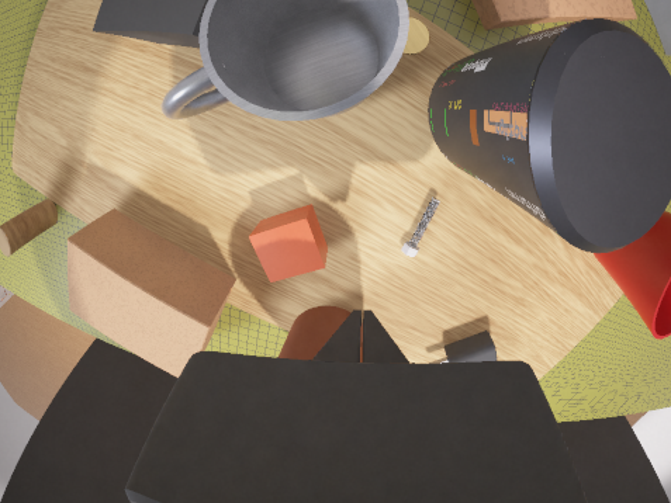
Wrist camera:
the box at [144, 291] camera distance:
14.9 centimeters
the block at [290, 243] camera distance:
16.3 centimeters
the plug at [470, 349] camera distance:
20.6 centimeters
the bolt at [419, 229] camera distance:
17.6 centimeters
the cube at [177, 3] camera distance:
7.9 centimeters
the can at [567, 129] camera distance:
5.2 centimeters
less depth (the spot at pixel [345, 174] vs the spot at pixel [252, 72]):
The spot at pixel [252, 72]
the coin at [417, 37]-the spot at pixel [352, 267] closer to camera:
The coin at [417, 37]
